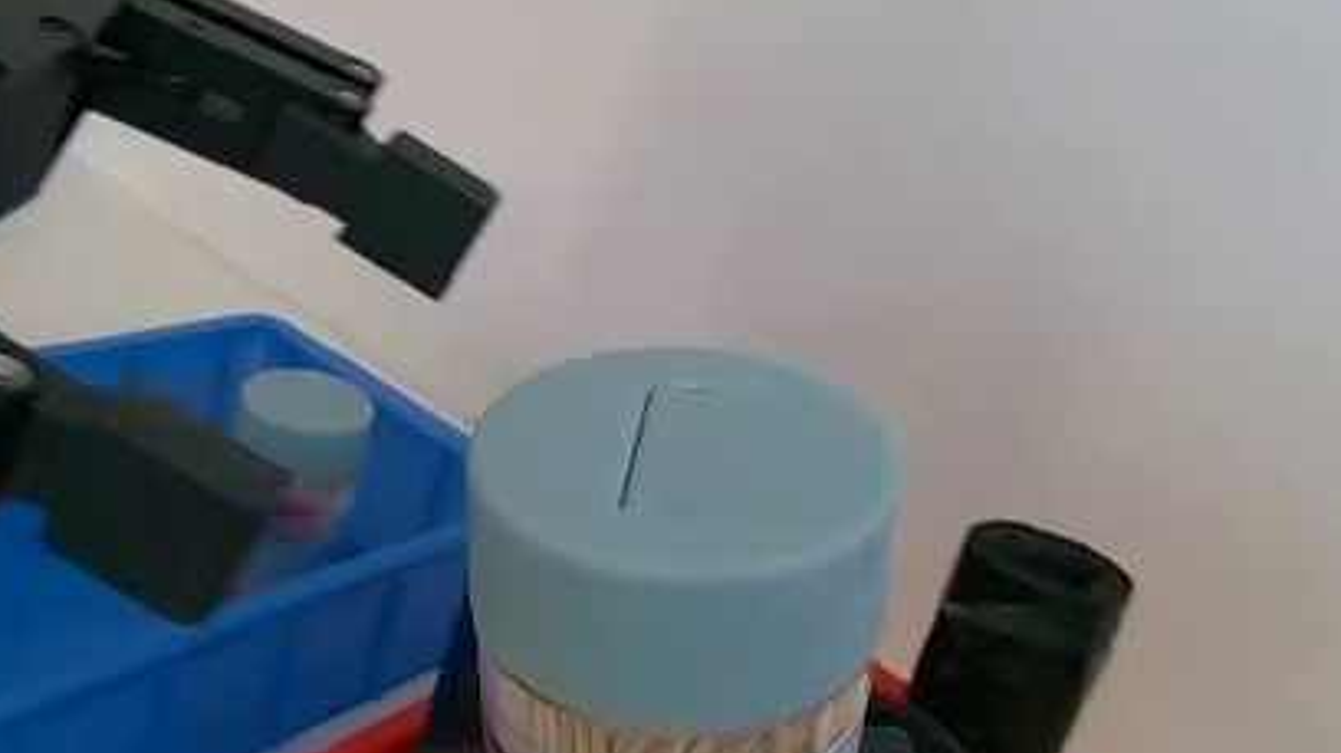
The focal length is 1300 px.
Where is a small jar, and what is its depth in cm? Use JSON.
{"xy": [678, 508], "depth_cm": 12.8}
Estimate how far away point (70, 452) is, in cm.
11.7
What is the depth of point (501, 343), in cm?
66.1
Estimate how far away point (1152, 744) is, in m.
0.493
